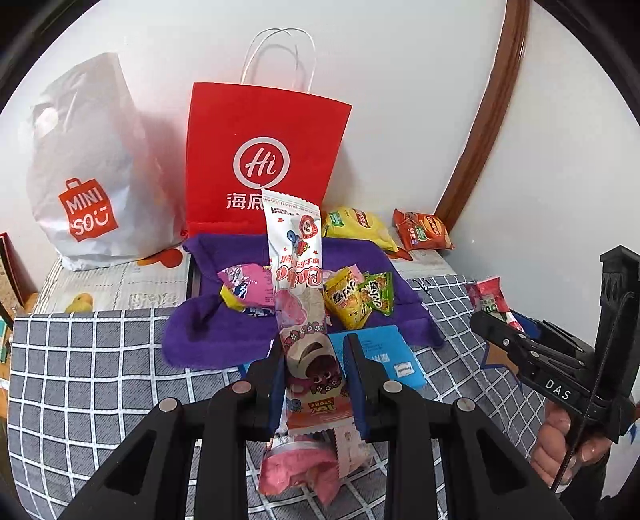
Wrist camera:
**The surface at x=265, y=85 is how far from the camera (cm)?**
~32 cm

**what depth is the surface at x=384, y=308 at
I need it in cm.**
~36 cm

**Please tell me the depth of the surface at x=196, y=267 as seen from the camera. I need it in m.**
~0.33 m

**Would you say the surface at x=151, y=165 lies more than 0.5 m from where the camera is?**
no

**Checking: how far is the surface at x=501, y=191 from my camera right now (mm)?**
~504 mm

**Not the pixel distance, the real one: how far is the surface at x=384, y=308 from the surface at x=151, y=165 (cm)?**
~41 cm

